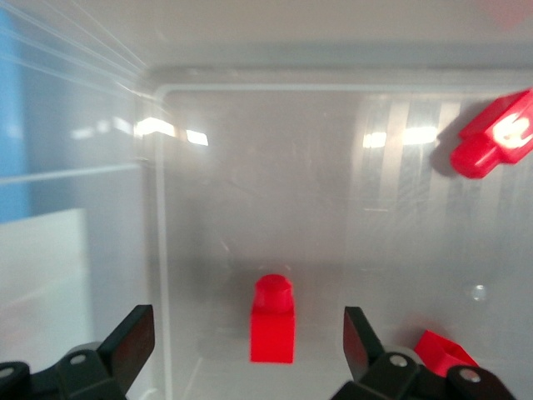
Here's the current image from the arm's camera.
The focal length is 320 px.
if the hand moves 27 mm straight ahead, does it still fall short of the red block Yes
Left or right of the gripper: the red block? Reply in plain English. I'm going with right.
